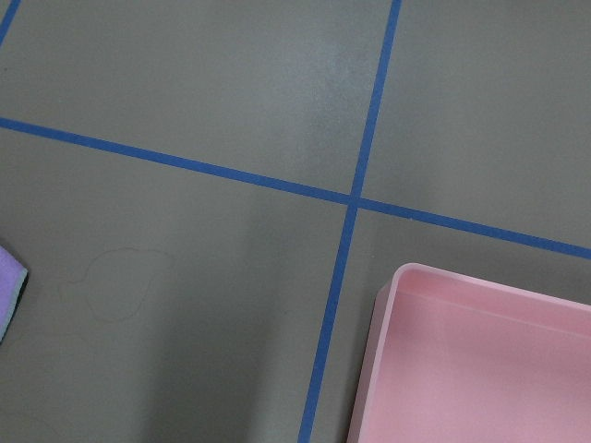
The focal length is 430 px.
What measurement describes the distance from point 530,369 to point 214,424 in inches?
11.19

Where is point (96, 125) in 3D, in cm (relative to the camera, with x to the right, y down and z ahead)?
(-20.2, -9.5, 43.0)

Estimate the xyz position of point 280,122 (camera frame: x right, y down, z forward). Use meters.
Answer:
(-0.017, -0.099, 0.432)

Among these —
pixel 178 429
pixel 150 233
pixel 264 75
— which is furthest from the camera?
pixel 264 75

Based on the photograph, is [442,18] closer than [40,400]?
No

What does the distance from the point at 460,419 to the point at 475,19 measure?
0.403 meters

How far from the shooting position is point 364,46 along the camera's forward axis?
0.451m

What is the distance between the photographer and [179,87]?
17.31 inches

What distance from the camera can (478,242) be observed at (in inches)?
16.05

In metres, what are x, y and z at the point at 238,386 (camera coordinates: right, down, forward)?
(-0.051, 0.147, 0.379)

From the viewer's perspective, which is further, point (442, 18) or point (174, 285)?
point (442, 18)

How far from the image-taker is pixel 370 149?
427 mm

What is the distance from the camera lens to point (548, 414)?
373mm

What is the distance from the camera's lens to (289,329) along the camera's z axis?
0.389 metres

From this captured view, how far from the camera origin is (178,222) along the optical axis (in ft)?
1.344

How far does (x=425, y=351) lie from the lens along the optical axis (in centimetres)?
38.5

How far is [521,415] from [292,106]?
0.357 m

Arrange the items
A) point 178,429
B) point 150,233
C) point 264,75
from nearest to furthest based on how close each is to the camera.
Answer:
point 178,429
point 150,233
point 264,75

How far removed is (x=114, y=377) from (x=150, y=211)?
15.3 centimetres

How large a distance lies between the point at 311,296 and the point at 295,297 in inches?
0.57

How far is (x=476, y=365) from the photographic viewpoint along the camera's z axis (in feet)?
1.254

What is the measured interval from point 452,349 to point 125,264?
312 millimetres
